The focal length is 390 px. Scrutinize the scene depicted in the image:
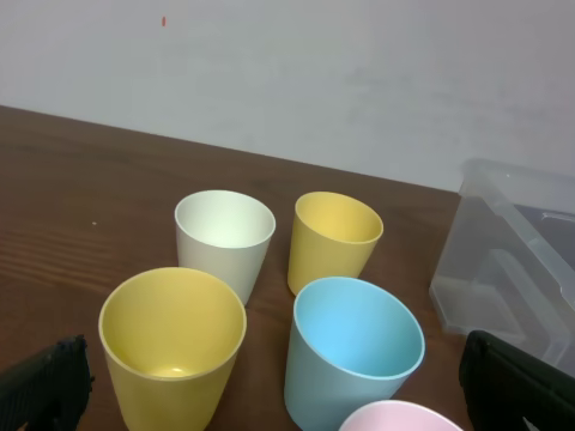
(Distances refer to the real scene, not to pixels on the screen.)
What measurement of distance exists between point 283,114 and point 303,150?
6.3 centimetres

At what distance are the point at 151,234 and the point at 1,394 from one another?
0.342 m

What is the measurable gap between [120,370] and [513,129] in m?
0.579

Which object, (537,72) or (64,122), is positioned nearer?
(537,72)

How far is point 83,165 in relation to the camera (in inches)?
18.77

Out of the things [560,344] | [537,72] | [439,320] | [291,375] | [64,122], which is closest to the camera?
[560,344]

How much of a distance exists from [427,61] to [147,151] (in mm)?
397

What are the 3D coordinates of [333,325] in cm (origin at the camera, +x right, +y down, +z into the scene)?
(3.2, 7.7, 27.5)

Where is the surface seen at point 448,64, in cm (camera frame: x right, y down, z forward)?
(20.9, -19.7, 51.5)

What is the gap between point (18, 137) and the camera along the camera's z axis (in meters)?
0.506

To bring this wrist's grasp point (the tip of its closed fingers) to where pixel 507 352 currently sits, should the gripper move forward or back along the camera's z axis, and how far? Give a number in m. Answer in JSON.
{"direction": "back", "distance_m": 0.021}

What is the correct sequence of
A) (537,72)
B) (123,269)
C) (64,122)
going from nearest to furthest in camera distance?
1. (123,269)
2. (537,72)
3. (64,122)

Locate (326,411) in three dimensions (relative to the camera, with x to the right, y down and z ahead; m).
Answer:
(0.022, 0.113, 0.225)

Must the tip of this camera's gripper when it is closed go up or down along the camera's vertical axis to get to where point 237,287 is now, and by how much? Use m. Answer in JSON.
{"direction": "down", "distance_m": 0.023}

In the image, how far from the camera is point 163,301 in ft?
0.783

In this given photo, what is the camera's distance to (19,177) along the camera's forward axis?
429 millimetres

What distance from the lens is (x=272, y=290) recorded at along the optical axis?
35.9cm

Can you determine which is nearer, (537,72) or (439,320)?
(439,320)

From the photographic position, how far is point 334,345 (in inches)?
11.05

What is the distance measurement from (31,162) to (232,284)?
1.122ft

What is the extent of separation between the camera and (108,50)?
52.8 cm

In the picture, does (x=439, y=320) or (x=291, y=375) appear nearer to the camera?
(x=291, y=375)

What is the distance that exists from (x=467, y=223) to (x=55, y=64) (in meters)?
0.575

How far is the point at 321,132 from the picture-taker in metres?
0.573

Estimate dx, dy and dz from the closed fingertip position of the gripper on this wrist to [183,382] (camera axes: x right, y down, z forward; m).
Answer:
(-0.042, 0.043, 0.080)

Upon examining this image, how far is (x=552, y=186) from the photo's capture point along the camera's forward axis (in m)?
0.364

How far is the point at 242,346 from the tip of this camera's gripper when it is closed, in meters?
0.217
